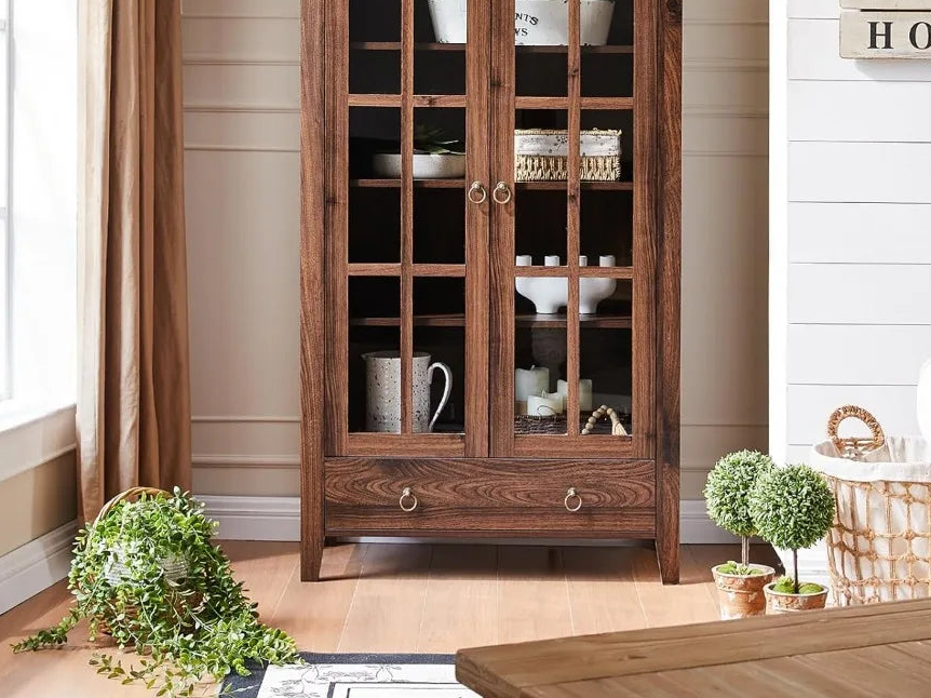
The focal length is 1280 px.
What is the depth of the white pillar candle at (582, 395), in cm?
305.7
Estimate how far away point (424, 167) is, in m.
3.053
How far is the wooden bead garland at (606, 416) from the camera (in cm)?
305.9
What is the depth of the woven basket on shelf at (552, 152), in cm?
305.1
